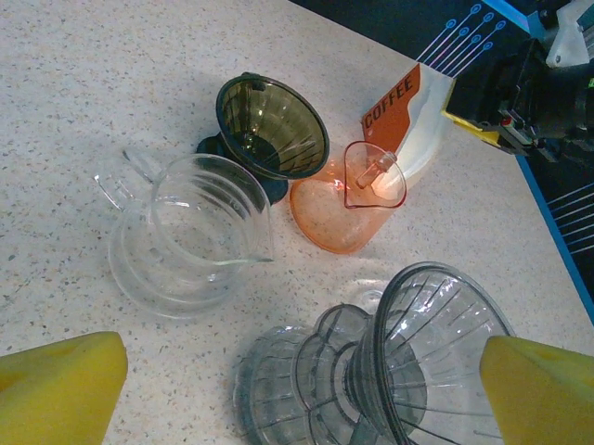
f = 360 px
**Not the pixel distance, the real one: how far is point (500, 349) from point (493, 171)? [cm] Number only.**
67.3

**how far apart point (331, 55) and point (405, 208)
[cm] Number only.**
26.7

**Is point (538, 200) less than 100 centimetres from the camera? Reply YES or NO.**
YES.

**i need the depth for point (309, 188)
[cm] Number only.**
40.7

